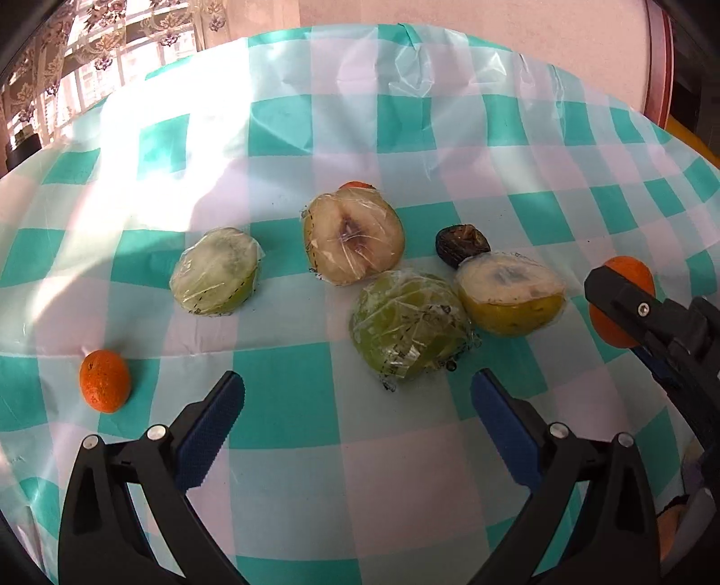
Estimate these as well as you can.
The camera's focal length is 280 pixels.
1. Does the teal-and-white checked tablecloth at (287, 396) fall at a range of less than 3 in from the camera? True or false?
False
2. So how far away from us is the dark shrivelled fruit at (461, 245) in this picture?
About 6.7 in
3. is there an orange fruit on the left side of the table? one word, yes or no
Yes
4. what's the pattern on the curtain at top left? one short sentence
The curtain has a floral pattern.
5. Is the dark core at (355, 236) at less than 3.1 in from the camera? True or false?
False
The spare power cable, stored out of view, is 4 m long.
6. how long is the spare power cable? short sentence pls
The spare power cable is 4 m long.
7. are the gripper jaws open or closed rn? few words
open, holding nothing
